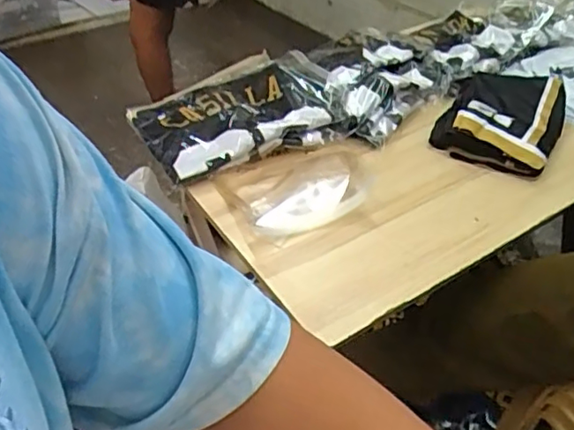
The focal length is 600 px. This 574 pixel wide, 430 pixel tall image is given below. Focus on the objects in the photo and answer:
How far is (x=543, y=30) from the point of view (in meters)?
1.276

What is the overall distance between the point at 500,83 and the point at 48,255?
1090 mm

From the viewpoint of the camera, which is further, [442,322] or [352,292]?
[442,322]

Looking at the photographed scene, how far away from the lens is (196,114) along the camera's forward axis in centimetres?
101.6

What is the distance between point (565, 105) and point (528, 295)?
0.479 meters

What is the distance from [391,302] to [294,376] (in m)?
0.517

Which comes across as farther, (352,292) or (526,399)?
(526,399)

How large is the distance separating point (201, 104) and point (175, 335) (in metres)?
0.791

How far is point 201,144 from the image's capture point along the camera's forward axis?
3.210 feet

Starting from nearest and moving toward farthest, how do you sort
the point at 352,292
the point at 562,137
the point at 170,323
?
the point at 170,323 < the point at 352,292 < the point at 562,137

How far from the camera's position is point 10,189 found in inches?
9.09

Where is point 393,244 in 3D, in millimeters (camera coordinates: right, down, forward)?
(157, 43, 879)

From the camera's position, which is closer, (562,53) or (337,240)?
(337,240)

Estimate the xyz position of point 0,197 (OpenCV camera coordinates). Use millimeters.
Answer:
(-109, -7, 228)

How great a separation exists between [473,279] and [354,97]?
1.227 feet

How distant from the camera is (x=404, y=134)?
1.087m

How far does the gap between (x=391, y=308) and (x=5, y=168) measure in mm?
647

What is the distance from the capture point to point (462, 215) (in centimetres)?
93.3

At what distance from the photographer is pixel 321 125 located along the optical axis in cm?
102.9

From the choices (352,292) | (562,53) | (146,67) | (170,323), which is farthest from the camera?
(146,67)

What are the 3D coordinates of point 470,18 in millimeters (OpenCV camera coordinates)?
(402, -432, 1312)

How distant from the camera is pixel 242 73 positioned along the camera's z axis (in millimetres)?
1122

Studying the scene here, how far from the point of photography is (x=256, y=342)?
1.018 feet
